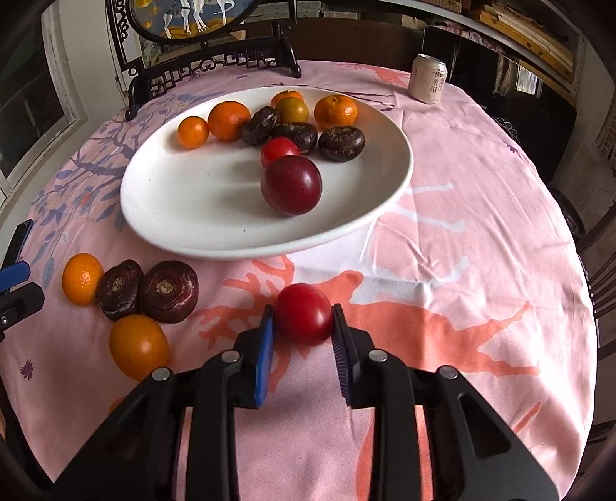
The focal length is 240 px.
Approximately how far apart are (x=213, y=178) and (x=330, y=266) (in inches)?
4.97

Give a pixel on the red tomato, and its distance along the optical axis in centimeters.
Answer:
(304, 312), 10.5 centimeters

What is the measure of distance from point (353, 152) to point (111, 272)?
0.685ft

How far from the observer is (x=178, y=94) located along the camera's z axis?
0.365m

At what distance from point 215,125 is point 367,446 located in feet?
0.901

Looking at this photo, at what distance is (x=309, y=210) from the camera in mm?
147

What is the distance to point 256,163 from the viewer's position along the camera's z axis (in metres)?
0.196

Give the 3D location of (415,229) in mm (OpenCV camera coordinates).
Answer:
(80, -16, 158)

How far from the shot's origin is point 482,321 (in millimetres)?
111

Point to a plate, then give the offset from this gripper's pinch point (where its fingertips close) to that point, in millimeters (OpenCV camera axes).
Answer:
[185, 216], offset (-92, -63, 33)

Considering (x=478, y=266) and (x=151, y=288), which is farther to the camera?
(x=478, y=266)

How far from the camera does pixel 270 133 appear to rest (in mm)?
197

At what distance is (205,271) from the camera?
0.144 m

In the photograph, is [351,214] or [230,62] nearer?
[351,214]

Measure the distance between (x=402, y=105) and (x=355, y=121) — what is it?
0.148m

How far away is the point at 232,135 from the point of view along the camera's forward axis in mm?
207

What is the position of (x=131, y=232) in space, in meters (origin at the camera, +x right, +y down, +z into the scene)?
(-0.150, -0.017, 0.166)

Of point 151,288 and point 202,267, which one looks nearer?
point 151,288

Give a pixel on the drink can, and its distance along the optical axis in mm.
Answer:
(428, 79), 280 mm

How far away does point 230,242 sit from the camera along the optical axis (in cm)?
14.6
